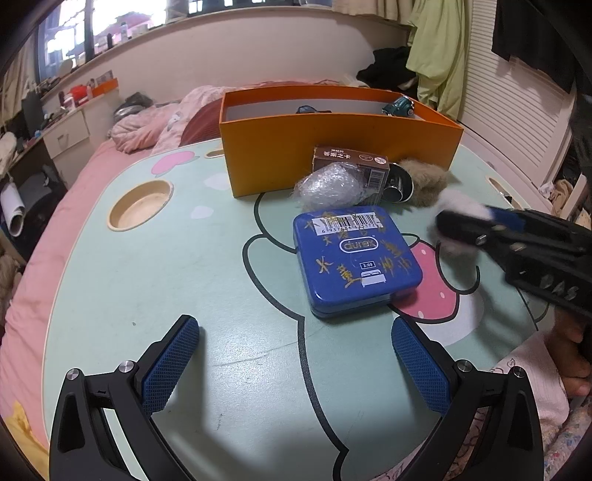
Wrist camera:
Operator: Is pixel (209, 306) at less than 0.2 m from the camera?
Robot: Yes
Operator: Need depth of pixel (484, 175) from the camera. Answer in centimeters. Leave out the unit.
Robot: 24.0
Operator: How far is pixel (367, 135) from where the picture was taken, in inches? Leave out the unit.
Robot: 6.2
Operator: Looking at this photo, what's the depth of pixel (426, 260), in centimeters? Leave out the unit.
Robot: 14.0
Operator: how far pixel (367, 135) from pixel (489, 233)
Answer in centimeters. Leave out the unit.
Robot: 11.7
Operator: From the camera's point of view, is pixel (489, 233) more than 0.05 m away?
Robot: Yes
